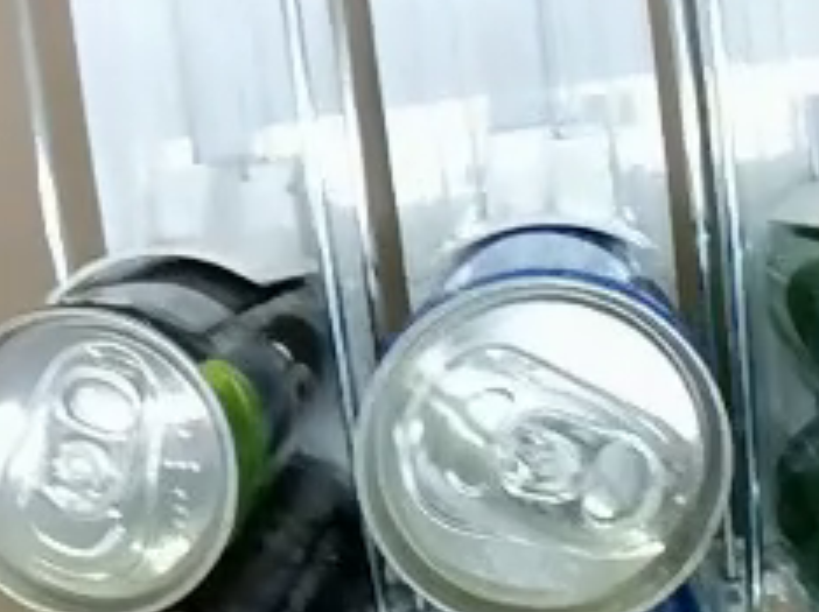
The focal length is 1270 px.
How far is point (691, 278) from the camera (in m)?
0.297
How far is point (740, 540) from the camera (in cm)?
31.3
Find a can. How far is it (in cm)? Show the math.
Pixel: (544, 452)
Endpoints: (375, 541), (691, 347)
Size in the image = sqrt((691 - 375)^2 + (541 - 347)^2) = 371 px
Physical size: about 5.1 cm
Distance from the camera = focal length * physical size / size in the image = 1270 * 5.1 / 371 = 17.5 cm
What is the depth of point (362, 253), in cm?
29.7
